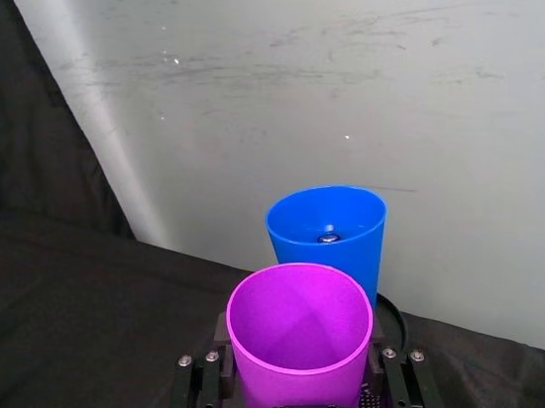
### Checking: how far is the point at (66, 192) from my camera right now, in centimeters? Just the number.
85.3

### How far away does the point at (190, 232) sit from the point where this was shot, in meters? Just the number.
1.006

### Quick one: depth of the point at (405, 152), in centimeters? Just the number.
59.8

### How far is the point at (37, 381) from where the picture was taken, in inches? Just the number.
14.5

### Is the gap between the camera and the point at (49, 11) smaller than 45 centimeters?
No

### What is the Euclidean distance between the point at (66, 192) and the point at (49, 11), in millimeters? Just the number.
378

